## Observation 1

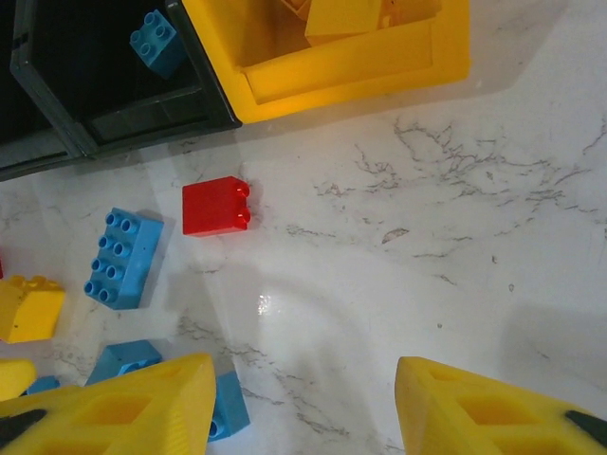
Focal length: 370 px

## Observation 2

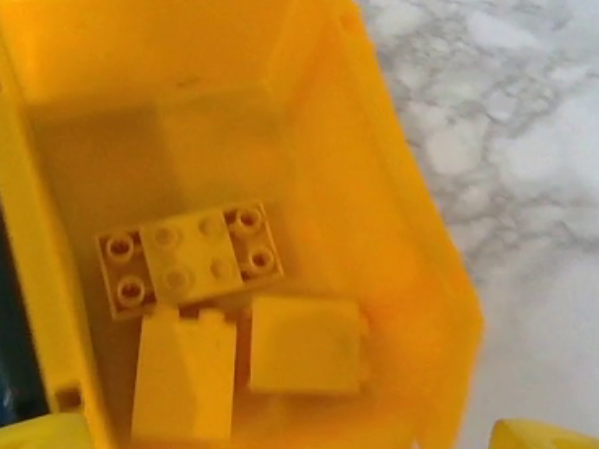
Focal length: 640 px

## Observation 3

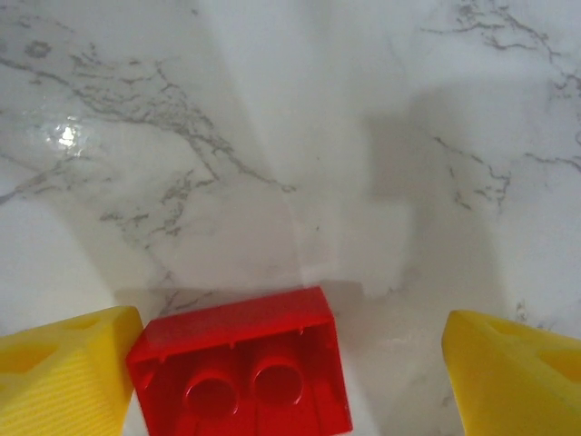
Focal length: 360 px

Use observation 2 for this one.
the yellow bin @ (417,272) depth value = 0.200 m
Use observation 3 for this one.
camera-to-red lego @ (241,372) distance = 0.085 m
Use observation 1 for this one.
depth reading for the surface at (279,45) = 0.238 m
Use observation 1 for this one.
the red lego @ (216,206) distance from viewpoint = 0.226 m
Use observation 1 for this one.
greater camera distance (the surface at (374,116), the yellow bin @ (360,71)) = the surface at (374,116)
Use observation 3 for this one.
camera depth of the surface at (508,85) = 0.097 m
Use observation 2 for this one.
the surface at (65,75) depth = 0.225 m
